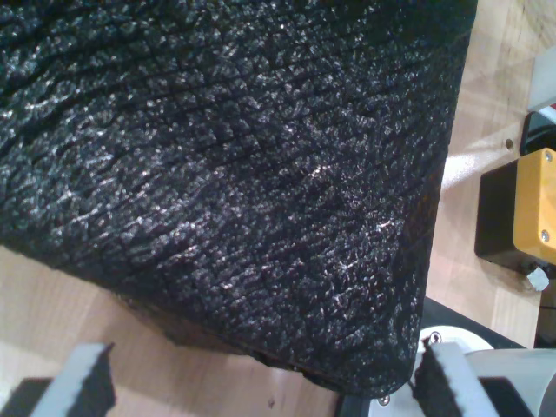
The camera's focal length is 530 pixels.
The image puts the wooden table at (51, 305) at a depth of 268 millimeters.
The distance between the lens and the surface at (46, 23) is 201 millimeters.
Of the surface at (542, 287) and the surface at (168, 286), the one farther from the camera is the surface at (542, 287).
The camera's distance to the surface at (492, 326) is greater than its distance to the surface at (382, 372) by 148 millimeters.
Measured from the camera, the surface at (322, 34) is 263 millimeters away.
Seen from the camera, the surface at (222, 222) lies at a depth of 208 millimeters.
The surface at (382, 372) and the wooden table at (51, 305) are 165 millimeters apart.
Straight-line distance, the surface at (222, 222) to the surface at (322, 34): 116 millimeters.
